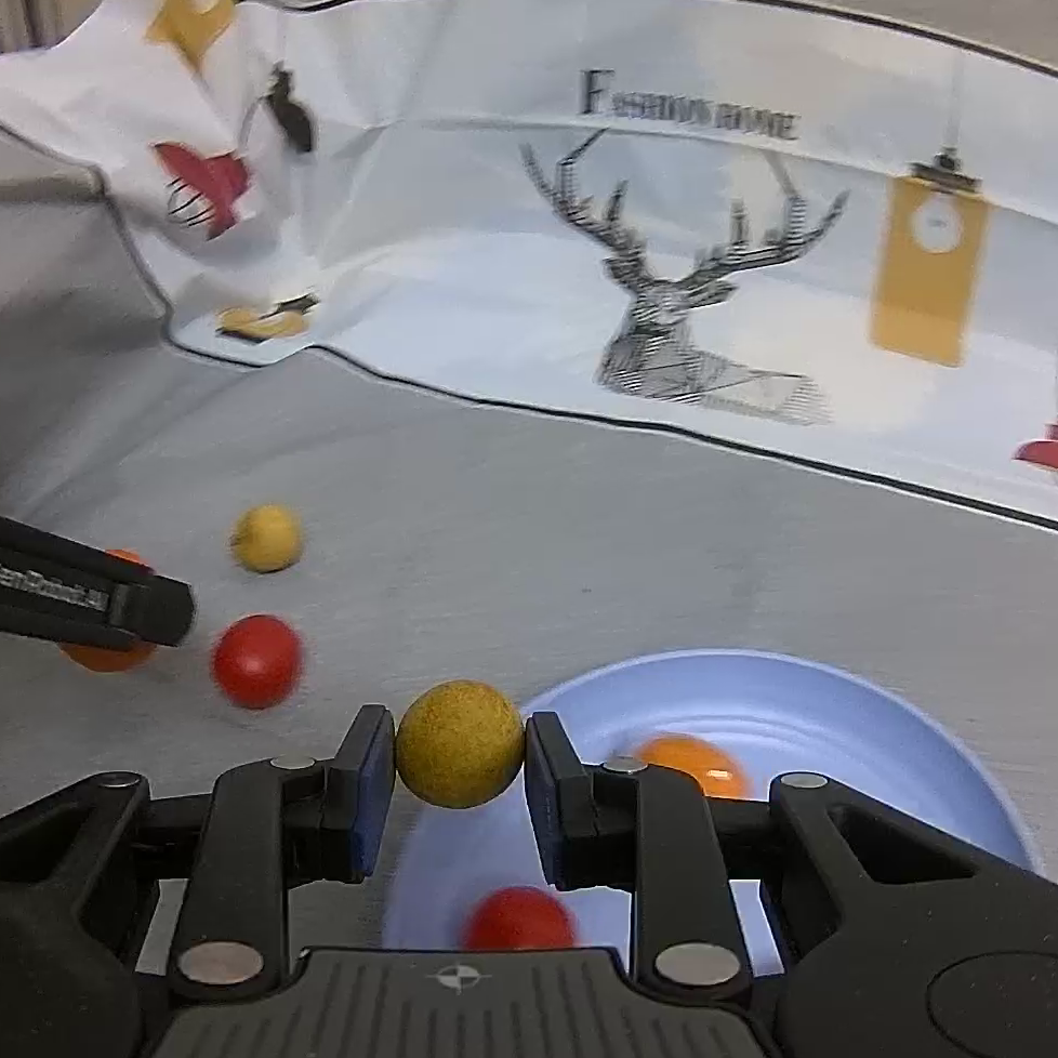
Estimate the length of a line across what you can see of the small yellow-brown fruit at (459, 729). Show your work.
True size ≈ 2.3 cm
Endpoints: (459, 680), (459, 808)
Size in pixels = 808 - 680 = 128 px
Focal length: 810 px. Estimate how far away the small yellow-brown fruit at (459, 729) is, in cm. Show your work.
Distance from the camera = focal length × true size / size in pixels = 810 × 2.3 / 128 = 14.6 cm
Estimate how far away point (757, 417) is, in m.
0.389
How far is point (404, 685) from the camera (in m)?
0.286
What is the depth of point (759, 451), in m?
0.368
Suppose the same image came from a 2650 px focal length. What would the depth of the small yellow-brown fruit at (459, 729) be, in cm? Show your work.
Distance from the camera = focal length × true size / size in pixels = 2650 × 2.3 / 128 = 47.6 cm
